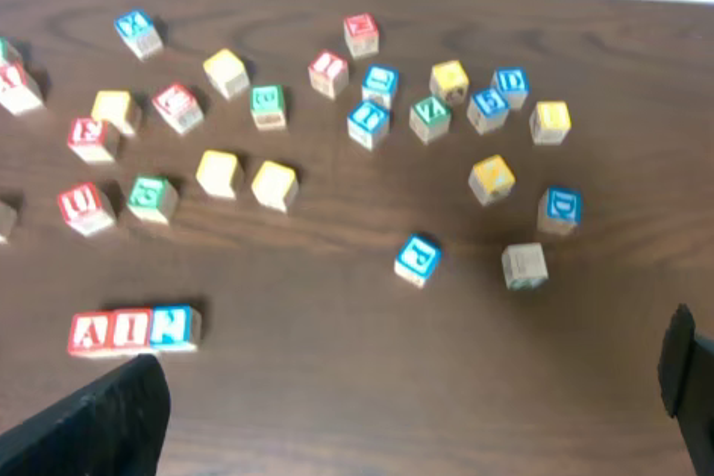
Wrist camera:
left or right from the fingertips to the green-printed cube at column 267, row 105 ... left
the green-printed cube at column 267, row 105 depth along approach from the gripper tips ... 40.4 centimetres
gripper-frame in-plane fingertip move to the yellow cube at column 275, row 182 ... 12.0 centimetres left, then 9.1 centimetres down
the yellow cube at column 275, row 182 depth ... 44.4 centimetres
